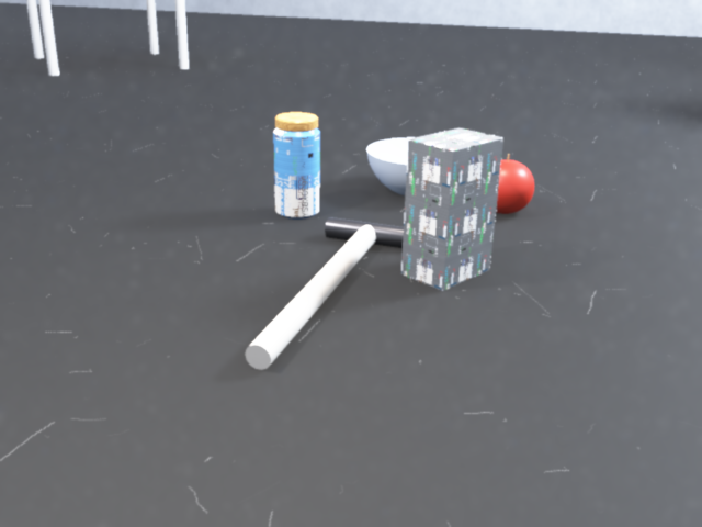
Please identify which of the jar located at <296, 165> and the hammer located at <321, 284> is nearest the camera. Reply in plain English.
Answer:
The hammer is nearer the lens.
how far is the box located at <450, 206> from the point at <269, 59> in real life
Reply in plain English.
Answer:
187.0 cm or so.
does the point at <52, 268> sit further than 40 cm away from the lens
True or false?
Answer:
True.
how far away is the point at <267, 164> from the camera in this shot
Reply in plain English.
Answer:
The camera is 125.2 cm from the point at <267, 164>.
Where along the depth axis is the box located at <450, 206>, counting from the camera? Reply in plain English.
Answer:
Looks like 75.4 cm.
Which is farther out, the point at <450, 250> or the point at <465, 489>? Reply in plain English.
Answer:
The point at <450, 250>.
